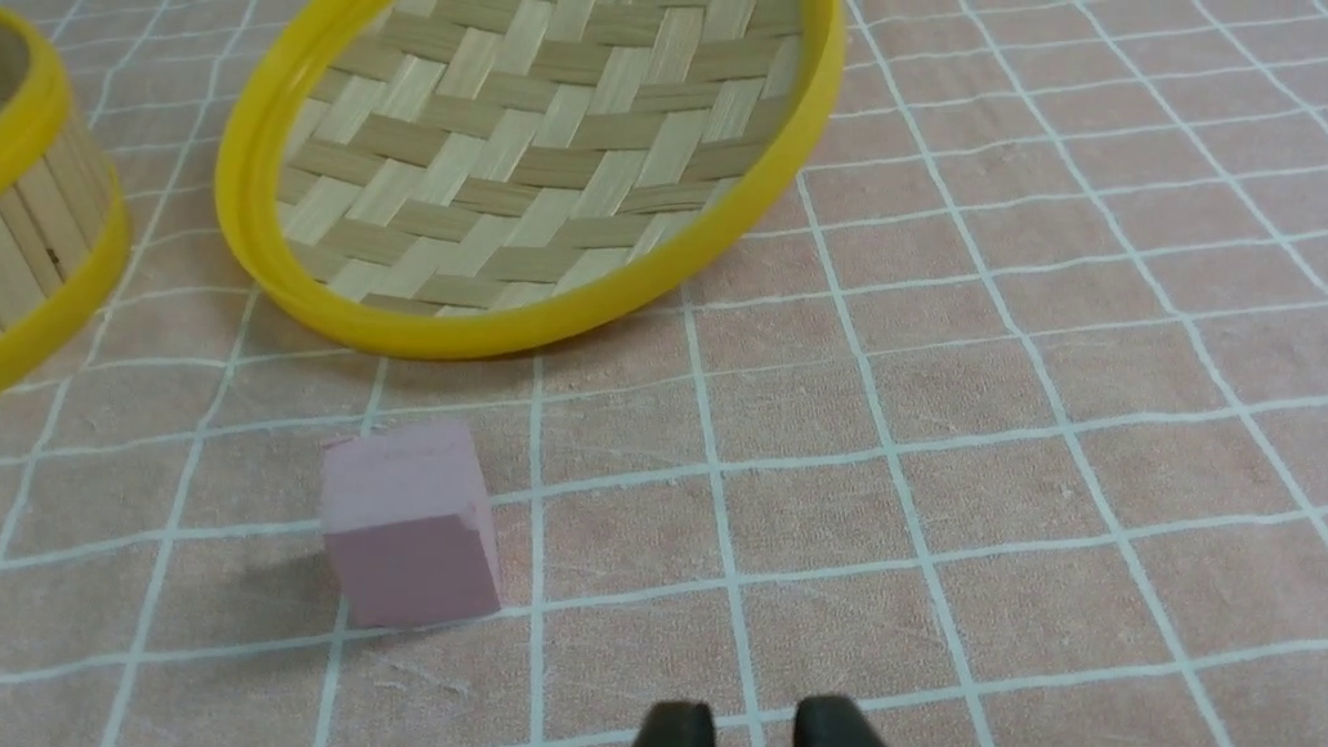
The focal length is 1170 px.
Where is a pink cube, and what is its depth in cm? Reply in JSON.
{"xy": [408, 529], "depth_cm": 26.3}
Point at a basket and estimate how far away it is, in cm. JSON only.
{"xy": [500, 159], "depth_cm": 42.3}
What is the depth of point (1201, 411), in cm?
31.7
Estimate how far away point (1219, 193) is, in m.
0.395
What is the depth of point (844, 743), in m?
0.103
